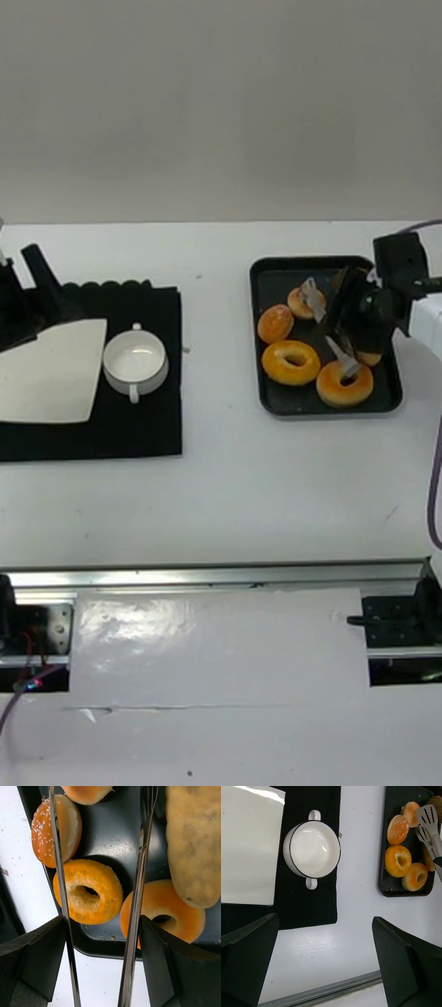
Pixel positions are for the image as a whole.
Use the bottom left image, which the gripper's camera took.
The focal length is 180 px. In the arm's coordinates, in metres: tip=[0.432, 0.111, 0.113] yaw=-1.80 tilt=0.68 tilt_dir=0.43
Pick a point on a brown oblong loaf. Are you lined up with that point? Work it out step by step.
Brown oblong loaf: pixel (202, 841)
Where the gripper would land if lowered vertically: (130, 894)
Gap right in the image ≈ 0.065 m
Gap up in the image ≈ 0.060 m
Image right, in the arm's axes = (cos(yaw), sin(yaw)) = (cos(-1.80), sin(-1.80)) = (-0.227, -0.974)
Image up, in the arm's axes = (-sin(yaw), cos(yaw)) = (0.974, -0.227)
Move = gap right * image right + gap up * image up = 0.065 * (-0.227, -0.974) + 0.060 * (0.974, -0.227) = (0.044, -0.077) m
Goal = tip + move = (0.432, 0.111) + (0.044, -0.077) = (0.476, 0.034) m
Length of the move = sqrt(0.044^2 + (-0.077)^2) = 0.089 m
Lined up (within 0.02 m)? 0.089 >= 0.02, so no
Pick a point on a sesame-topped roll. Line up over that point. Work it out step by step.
Sesame-topped roll: pixel (43, 834)
Where the gripper would land if lowered vertically: (130, 894)
Gap right in the image ≈ -0.091 m
Gap up in the image ≈ 0.065 m
Image right, in the arm's axes = (cos(yaw), sin(yaw)) = (cos(-1.80), sin(-1.80)) = (-0.227, -0.974)
Image up, in the arm's axes = (-sin(yaw), cos(yaw)) = (0.974, -0.227)
Move = gap right * image right + gap up * image up = -0.091 * (-0.227, -0.974) + 0.065 * (0.974, -0.227) = (0.084, 0.074) m
Goal = tip + move = (0.432, 0.111) + (0.084, 0.074) = (0.516, 0.185) m
Length of the move = sqrt(0.084^2 + 0.074^2) = 0.112 m
Already lined up (within 0.02 m)? 0.112 >= 0.02, so no
